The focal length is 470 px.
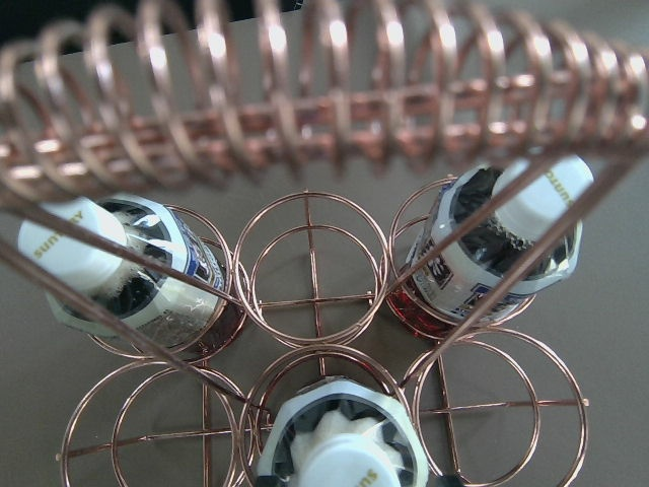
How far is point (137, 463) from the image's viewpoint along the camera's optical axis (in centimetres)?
33.3

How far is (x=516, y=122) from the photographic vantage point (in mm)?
77

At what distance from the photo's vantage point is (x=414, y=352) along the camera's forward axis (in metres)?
0.355

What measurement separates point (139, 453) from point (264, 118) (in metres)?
0.333

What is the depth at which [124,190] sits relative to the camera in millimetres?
81

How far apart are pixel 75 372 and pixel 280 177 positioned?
8.66 inches

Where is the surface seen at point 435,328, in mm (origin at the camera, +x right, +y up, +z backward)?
(73, -54, -312)

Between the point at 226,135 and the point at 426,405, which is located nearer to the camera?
the point at 226,135

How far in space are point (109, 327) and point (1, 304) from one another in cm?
27.8

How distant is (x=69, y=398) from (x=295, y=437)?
24.6 centimetres

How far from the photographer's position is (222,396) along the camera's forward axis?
0.340 metres

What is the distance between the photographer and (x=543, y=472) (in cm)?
32.9

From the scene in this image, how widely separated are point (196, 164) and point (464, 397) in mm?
319

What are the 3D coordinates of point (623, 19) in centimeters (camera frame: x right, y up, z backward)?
(28.8, 21.9, -45.3)

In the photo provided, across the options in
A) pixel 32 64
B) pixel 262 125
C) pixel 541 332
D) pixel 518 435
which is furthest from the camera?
pixel 32 64

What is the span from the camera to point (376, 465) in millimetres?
153

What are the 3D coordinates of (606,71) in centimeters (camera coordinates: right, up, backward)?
(4.5, 2.8, -7.5)

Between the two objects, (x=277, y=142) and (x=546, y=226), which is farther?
(x=546, y=226)

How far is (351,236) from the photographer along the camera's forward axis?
367mm

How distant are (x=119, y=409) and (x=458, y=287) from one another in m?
0.265

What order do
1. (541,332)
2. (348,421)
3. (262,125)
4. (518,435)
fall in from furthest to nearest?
(541,332)
(518,435)
(348,421)
(262,125)

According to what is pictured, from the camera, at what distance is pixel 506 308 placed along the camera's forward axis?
227mm

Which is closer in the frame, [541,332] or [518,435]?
[518,435]
